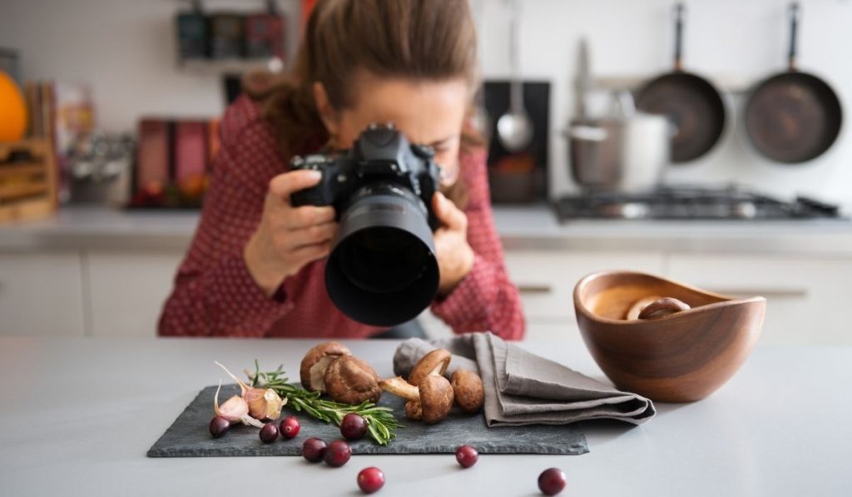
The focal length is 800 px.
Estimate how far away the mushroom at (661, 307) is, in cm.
66.4
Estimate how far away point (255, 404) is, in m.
0.625
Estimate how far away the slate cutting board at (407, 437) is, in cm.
59.0
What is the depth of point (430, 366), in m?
0.672
